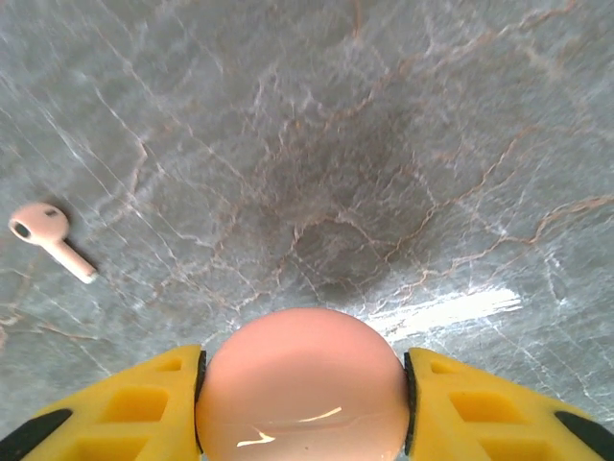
The round pink charging case at 301,379 is less than 17 centimeters from camera, true?
Answer: yes
In this picture, how far from the camera is pixel 568,122? I need it in cm. A rough figure will do.
Answer: 10
Can you tell how far pixel 150,157 is from the camera? I need it in cm. A rough figure will do.
Answer: 12
please estimate depth for pixel 464,284
I need it in cm. A rough figure will do.
Answer: 12
how far away is the round pink charging case at 301,379 from pixel 559,314
I need it in cm. A rough figure will do.
Answer: 9
I'm checking: pixel 559,314 further than 5 centimeters from the camera?
Answer: yes
distance from camera to pixel 372,333? I need it in cm. A rough figure will do.
Answer: 8
